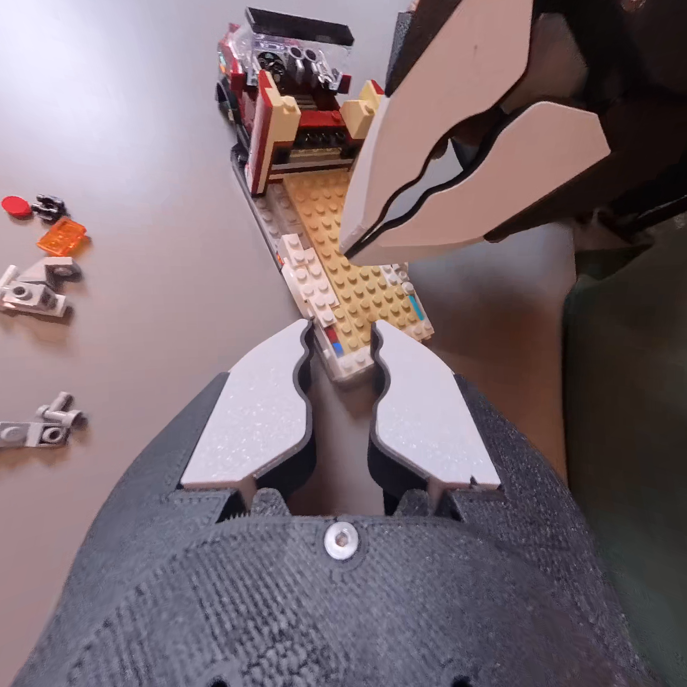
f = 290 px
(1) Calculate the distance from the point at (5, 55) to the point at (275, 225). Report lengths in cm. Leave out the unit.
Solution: 13.3
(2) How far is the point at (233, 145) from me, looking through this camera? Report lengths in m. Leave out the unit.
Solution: 0.164
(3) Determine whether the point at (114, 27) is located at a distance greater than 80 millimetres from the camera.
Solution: yes
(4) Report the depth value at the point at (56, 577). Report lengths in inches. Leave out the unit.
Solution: 3.9
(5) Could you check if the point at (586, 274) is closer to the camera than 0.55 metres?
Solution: yes
